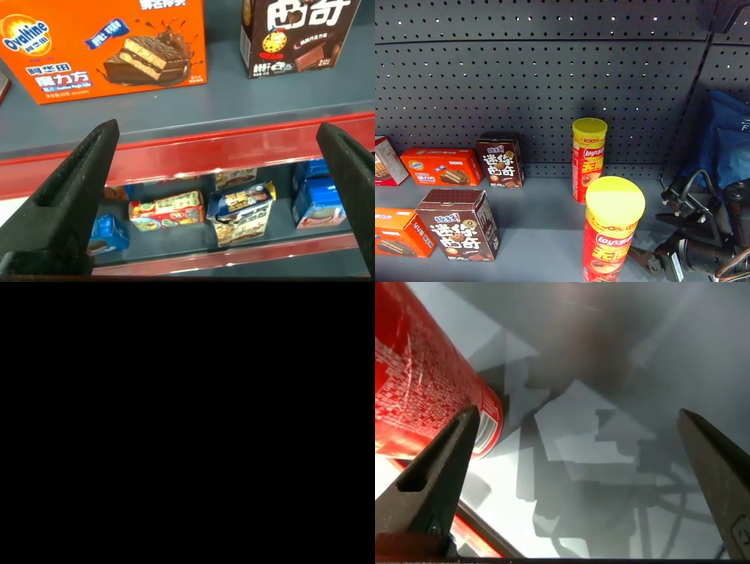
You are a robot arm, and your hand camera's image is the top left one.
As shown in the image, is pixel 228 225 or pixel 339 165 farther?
pixel 228 225

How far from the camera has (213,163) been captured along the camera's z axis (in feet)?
0.764

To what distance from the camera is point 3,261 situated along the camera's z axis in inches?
2.49

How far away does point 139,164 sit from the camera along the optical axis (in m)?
0.228

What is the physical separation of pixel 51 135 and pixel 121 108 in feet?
0.215

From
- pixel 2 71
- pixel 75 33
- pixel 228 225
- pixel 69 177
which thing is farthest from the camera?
pixel 228 225

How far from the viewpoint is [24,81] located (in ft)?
0.775

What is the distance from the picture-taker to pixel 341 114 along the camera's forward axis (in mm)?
224

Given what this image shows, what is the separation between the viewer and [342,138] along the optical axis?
0.105m

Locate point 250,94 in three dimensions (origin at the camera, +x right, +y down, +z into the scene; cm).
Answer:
(6.1, -4.5, 24.5)

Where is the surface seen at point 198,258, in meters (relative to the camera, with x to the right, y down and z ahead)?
(0.022, 0.234, 0.514)

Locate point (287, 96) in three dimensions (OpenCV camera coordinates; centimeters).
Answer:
(9.5, -4.2, 23.9)

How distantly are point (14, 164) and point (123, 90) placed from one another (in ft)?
0.374

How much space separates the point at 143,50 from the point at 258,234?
17.47 inches

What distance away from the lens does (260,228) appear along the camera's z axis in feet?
1.661

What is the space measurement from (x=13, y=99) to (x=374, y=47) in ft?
1.274

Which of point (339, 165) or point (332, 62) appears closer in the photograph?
point (339, 165)

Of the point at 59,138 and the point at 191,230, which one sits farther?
the point at 191,230

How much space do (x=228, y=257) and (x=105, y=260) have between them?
0.246 meters

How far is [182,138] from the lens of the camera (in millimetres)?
221

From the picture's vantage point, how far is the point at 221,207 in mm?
430

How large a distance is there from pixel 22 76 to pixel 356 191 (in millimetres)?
260

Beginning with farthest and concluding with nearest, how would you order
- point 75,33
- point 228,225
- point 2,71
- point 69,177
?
point 228,225
point 2,71
point 75,33
point 69,177
